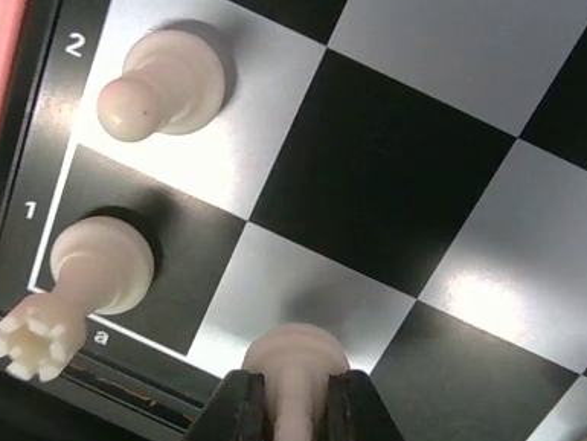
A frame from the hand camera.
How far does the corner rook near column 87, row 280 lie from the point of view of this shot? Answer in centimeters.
Roughly 9.5 centimeters.
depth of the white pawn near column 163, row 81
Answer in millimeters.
Roughly 78 millimeters.
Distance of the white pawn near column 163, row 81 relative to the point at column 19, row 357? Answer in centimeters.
Roughly 4.3 centimeters.
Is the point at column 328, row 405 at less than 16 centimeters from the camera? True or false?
True.
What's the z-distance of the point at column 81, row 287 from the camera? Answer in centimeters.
Roughly 9.4 centimeters.
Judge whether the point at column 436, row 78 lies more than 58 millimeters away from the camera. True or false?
True.
